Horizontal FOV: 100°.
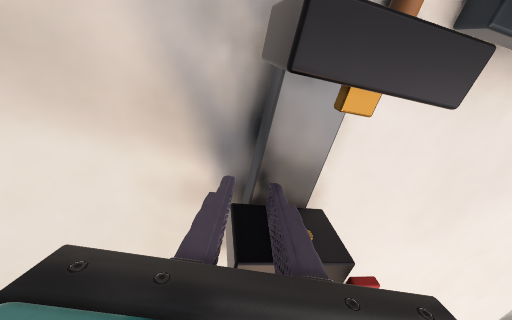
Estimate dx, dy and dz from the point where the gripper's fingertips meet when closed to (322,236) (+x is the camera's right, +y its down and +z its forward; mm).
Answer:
(70, 45, 6)

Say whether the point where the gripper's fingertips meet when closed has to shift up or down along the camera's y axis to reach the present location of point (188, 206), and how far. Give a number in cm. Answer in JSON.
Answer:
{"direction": "down", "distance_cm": 2.7}

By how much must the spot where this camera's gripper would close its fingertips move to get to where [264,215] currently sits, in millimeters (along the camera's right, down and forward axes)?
(14, 27, 14)

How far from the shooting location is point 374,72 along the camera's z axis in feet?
0.36

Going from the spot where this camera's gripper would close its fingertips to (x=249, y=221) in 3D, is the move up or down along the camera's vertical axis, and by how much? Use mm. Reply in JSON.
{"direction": "down", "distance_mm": 30}

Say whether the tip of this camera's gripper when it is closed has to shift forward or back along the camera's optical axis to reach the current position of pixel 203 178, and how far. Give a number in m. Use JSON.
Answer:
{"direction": "forward", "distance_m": 0.040}

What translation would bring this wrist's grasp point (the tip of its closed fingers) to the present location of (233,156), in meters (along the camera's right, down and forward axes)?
(-0.020, -0.034, 0.032)

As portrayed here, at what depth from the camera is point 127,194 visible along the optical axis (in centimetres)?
24.1

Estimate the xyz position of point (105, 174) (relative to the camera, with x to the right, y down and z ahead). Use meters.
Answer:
(-0.157, 0.015, 0.225)

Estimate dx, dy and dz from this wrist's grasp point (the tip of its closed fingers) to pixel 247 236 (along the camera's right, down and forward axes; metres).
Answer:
(-0.002, 0.038, -0.015)

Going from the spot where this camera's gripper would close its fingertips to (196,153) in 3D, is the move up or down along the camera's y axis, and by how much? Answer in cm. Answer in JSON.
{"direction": "up", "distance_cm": 3.7}

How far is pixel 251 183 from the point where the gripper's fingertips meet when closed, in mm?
25

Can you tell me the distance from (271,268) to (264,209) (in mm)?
64

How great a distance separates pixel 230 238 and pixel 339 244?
0.343 ft

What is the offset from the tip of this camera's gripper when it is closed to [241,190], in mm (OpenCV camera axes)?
(-13, 7, 57)

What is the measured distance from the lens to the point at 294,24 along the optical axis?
0.10 metres

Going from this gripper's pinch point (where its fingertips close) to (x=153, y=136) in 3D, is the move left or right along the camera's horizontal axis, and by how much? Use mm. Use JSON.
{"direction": "left", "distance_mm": 97}

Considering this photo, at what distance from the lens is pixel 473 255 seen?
1.414ft

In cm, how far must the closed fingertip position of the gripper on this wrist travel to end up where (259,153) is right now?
3.8
